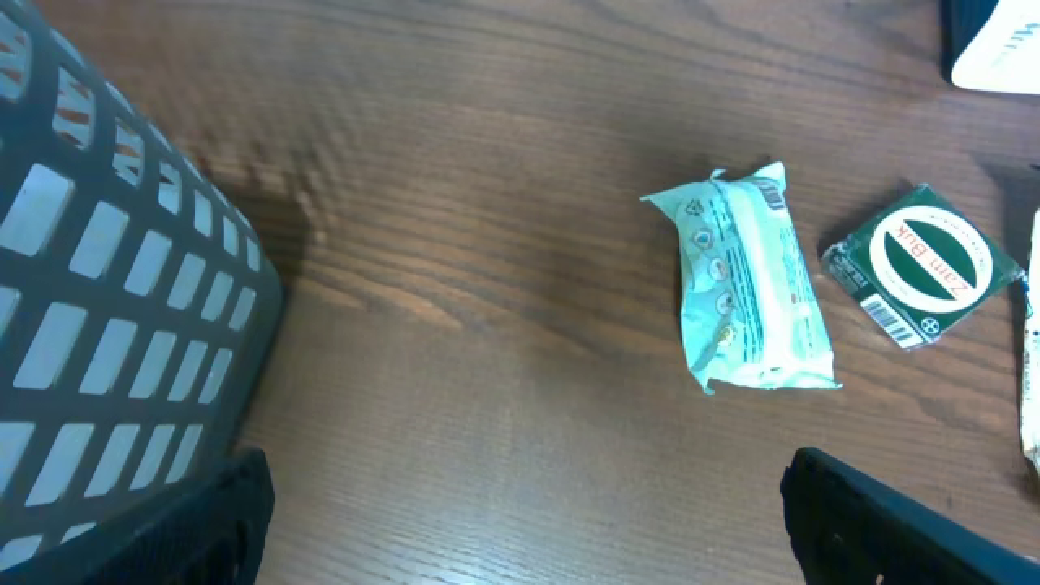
What's the depth to the pale green packet?
Roughly 247 millimetres.
Across, is the small green box bigger than 40 millimetres?
Yes.
camera to the small green box distance pls
Roughly 260 millimetres.
